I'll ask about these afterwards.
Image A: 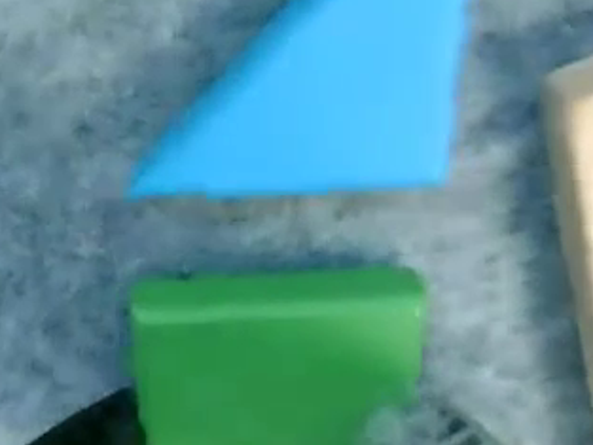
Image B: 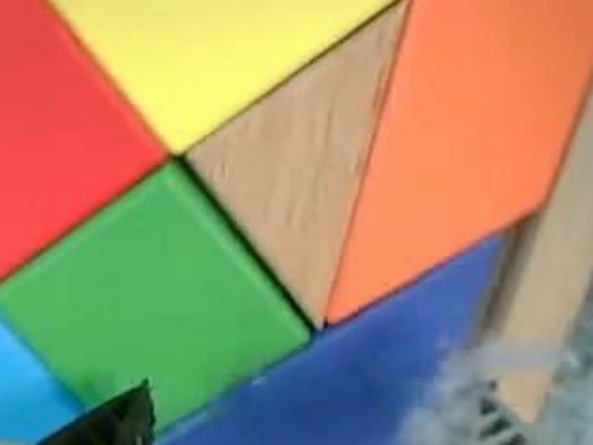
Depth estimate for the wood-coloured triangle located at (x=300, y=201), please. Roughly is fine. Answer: 0.12 metres
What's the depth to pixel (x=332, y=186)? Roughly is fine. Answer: 0.12 metres
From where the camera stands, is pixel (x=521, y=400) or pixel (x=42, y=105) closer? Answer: Pixel (x=42, y=105)
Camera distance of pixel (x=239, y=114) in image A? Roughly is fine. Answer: 0.09 metres
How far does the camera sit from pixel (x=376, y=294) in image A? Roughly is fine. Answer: 0.10 metres
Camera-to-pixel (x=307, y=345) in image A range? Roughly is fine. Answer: 0.10 metres
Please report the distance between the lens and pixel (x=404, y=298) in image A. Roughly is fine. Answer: 0.10 metres
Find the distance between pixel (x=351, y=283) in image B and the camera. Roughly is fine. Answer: 0.13 metres
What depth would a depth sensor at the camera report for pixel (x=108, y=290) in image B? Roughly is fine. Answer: 0.12 metres
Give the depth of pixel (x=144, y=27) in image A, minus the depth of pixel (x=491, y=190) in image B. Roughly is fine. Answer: -0.03 metres
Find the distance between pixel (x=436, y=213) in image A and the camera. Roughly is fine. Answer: 0.11 metres
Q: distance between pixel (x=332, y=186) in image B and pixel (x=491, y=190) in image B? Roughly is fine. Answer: 0.02 metres
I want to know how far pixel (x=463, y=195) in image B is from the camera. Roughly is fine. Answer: 0.12 metres
